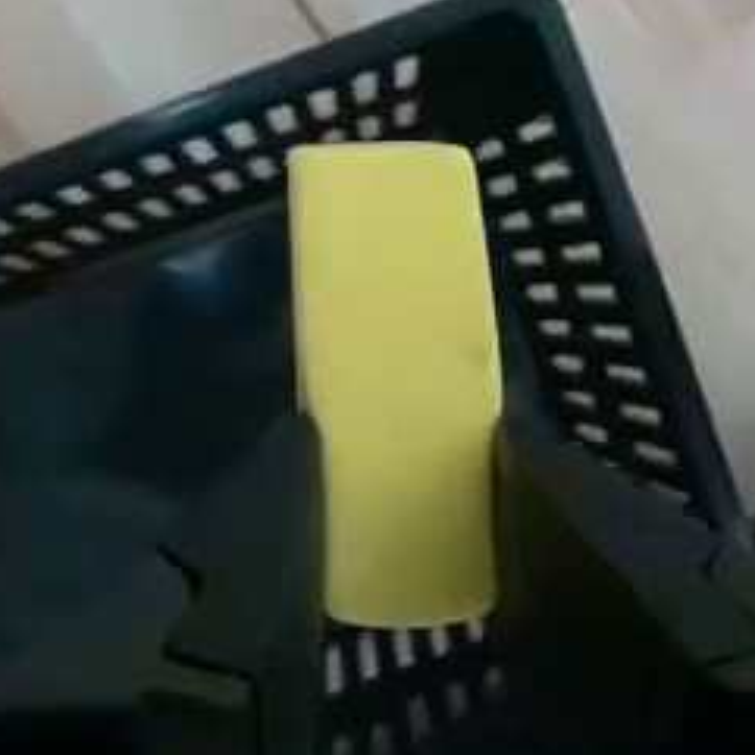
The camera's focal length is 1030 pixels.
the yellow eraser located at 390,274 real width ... 2.2 cm
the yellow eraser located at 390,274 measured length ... 5.4 cm
